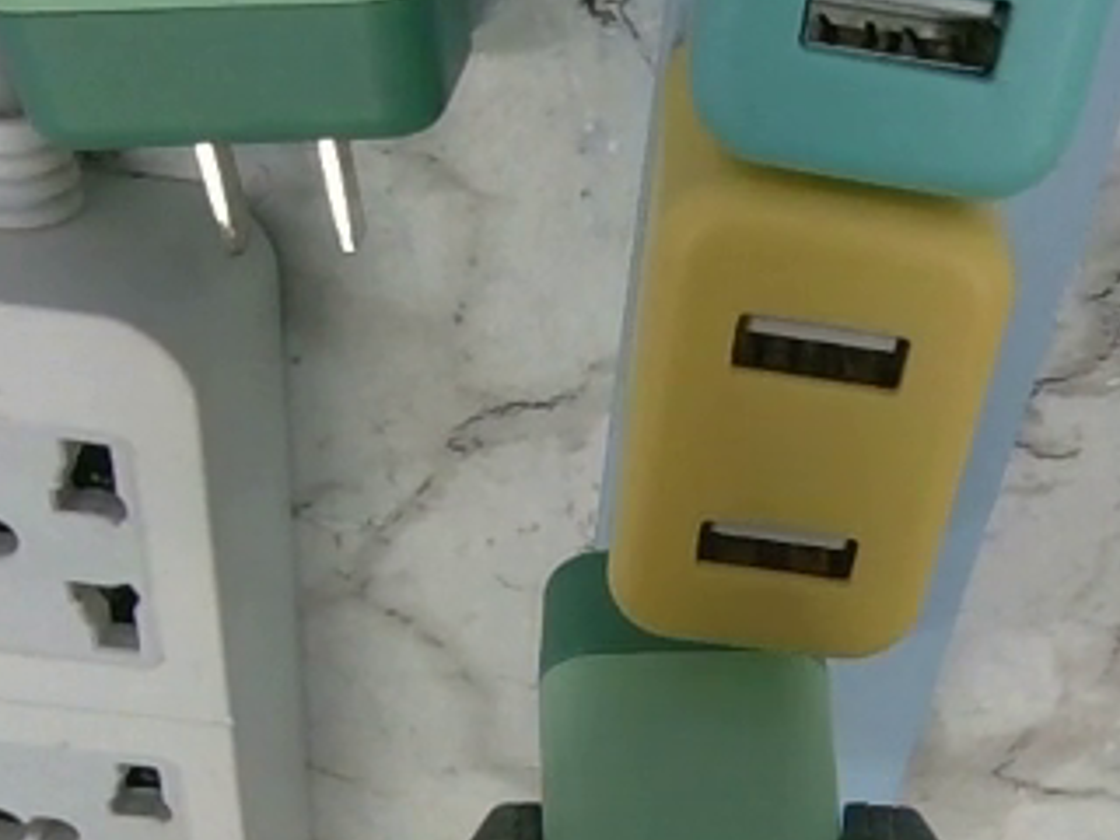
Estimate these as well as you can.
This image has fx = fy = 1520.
Seen from the wrist camera, is moving the white power strip toward the yellow adapter a move to the right or to the left? -> right
Quick check: is the yellow adapter less than 2 inches wide? Answer yes or no. -> yes
Judging by depth from the camera, is the white power strip farther or closer than the yellow adapter? -> farther
